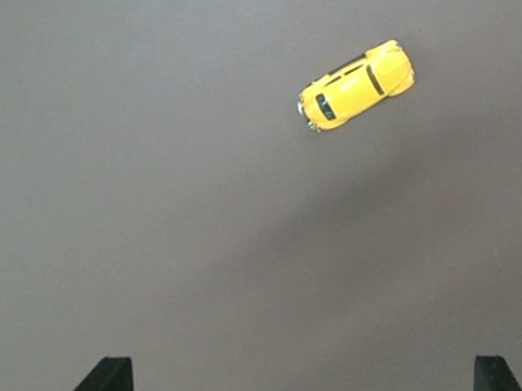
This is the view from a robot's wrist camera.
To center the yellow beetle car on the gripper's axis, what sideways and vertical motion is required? 4.2 cm to the right, 9.6 cm up
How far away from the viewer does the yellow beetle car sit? 52.2 cm
